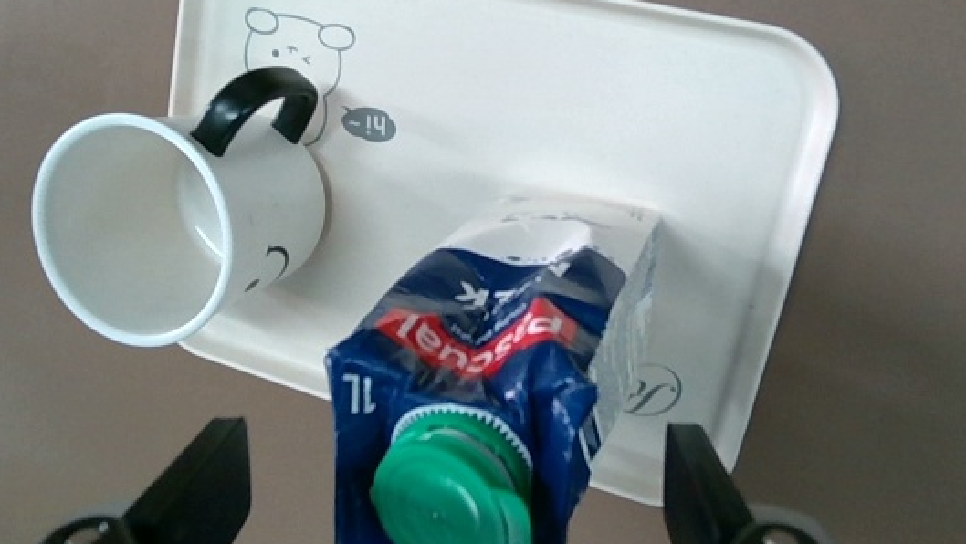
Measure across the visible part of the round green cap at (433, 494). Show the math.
Physical size ≈ 3.1 cm
Edges: (371, 496), (528, 491)
Size in pixels = √((528 - 371)² + (496 - 491)²) = 157 px
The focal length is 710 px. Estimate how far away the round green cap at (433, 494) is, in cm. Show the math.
Depth = focal length × physical size / size in pixels = 710 × 3.1 / 157 = 14.0 cm
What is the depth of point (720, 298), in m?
0.315
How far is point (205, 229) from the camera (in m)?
0.365
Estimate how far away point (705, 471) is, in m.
0.125
